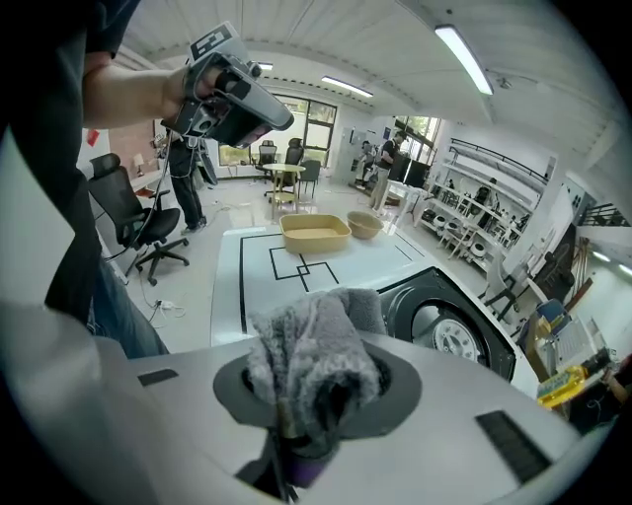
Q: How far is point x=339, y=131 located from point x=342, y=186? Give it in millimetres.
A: 1834 millimetres
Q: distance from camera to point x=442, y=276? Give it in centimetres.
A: Around 34.9 centimetres.
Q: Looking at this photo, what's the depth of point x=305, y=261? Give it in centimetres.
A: About 32.4 centimetres from the camera.
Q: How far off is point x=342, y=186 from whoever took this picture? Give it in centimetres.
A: Maybe 452.0 centimetres.
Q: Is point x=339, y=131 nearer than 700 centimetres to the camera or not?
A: Yes.
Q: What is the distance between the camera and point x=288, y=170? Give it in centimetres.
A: That's 177.4 centimetres.
